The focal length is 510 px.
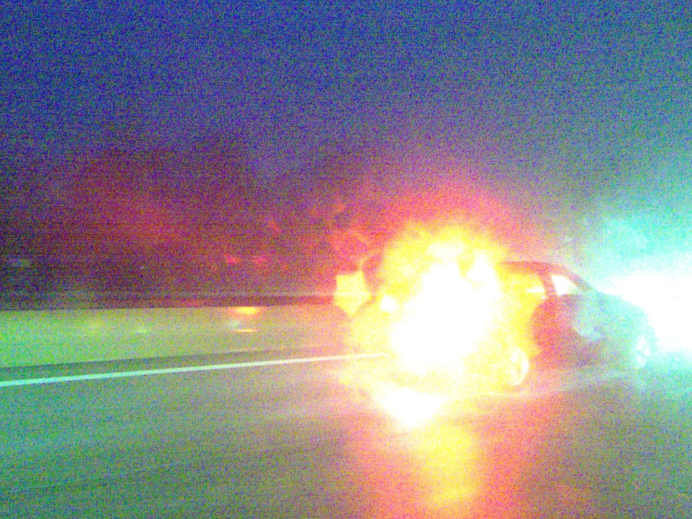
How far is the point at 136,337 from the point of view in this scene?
8.19 m

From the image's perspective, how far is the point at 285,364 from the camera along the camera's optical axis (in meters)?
5.34

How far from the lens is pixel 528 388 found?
6.74 metres

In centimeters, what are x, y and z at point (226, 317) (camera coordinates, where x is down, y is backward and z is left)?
(102, -911, 218)

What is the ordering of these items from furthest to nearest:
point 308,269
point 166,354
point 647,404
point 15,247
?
point 15,247
point 166,354
point 647,404
point 308,269

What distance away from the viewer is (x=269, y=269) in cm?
628

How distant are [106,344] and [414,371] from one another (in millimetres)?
5074

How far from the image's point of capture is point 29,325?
24.3ft

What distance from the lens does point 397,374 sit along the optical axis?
18.8 ft

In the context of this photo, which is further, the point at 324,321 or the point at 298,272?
the point at 298,272

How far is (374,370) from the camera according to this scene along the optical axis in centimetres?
558

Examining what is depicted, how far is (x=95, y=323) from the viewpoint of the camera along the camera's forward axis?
25.9 feet

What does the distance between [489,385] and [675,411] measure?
1918 millimetres

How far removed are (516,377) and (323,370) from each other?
318 cm

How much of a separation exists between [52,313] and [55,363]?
0.75 metres

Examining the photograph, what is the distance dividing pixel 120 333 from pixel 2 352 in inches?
65.8

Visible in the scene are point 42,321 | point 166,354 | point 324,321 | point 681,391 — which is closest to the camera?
point 324,321

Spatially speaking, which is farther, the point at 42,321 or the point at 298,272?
the point at 42,321

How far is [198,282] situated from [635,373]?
26237 millimetres

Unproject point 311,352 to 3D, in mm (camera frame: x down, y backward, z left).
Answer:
(917, -5232, 361)

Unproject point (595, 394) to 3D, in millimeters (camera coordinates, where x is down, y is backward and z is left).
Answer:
(1585, -6426, -3012)

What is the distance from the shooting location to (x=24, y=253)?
3800cm

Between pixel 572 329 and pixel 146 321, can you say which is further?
pixel 146 321
